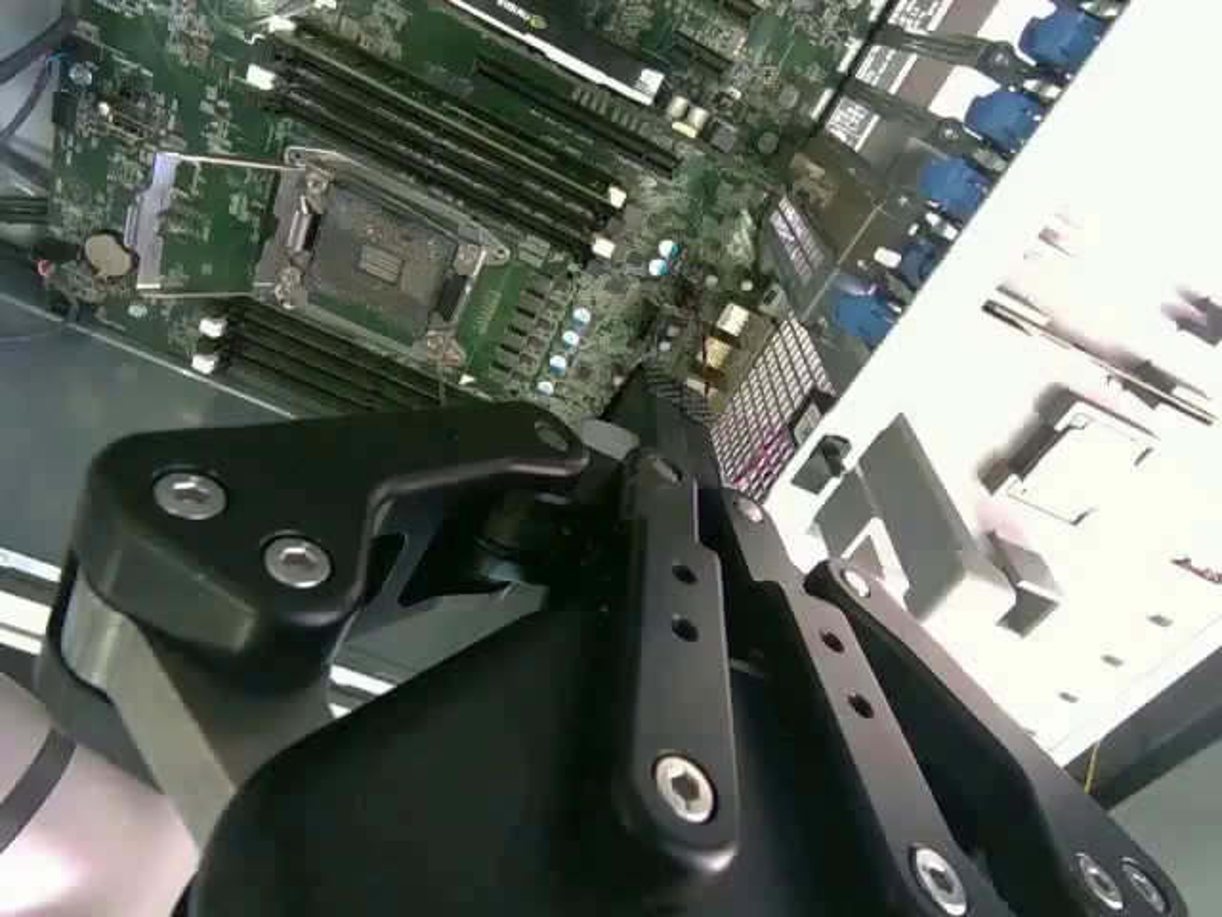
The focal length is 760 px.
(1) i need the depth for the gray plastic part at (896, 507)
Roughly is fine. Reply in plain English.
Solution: Approximately 33 cm.
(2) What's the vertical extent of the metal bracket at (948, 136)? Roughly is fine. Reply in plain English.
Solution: Its top is 13 cm up.
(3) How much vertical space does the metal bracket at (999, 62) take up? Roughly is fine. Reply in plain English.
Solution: It's 12 cm tall.
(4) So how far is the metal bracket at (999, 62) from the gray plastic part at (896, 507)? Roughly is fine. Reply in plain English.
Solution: Roughly 18 cm in a straight line.
